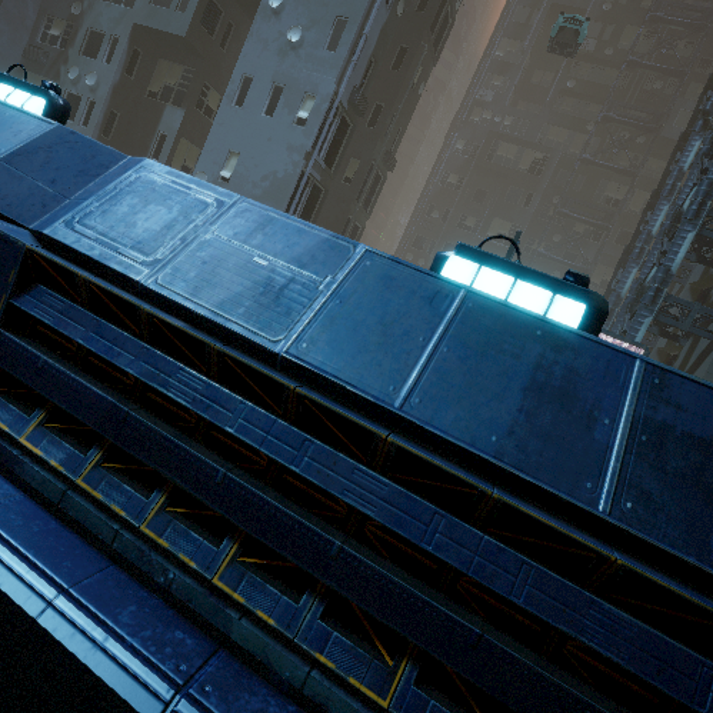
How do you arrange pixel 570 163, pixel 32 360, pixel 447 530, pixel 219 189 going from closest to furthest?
pixel 447 530 → pixel 32 360 → pixel 219 189 → pixel 570 163

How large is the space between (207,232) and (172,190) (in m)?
0.53

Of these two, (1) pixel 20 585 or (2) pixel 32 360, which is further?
(2) pixel 32 360

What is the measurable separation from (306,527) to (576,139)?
43.8 metres

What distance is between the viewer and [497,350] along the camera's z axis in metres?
2.38

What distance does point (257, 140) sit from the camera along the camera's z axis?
1774 cm

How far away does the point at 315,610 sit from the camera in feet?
7.40

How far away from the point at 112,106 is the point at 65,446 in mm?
23473

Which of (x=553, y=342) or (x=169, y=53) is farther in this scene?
(x=169, y=53)

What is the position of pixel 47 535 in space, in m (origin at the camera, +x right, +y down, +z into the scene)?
(-1.68, 0.97, 2.48)

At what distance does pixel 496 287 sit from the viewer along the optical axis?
349 centimetres

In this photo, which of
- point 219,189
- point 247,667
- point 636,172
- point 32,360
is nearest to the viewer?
point 247,667

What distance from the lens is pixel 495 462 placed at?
205 cm

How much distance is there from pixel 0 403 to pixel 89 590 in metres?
1.38

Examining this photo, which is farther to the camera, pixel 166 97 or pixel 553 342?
pixel 166 97

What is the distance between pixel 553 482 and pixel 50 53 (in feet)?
94.0

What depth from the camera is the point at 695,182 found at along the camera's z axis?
16009 mm

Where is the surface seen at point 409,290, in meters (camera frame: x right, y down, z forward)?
(0.30, -0.38, 2.59)

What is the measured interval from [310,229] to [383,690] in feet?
8.06

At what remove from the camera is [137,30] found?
1987 centimetres

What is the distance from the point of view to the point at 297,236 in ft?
9.28

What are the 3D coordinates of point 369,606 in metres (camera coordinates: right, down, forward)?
(0.06, 1.13, 2.12)

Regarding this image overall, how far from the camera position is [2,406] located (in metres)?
2.82
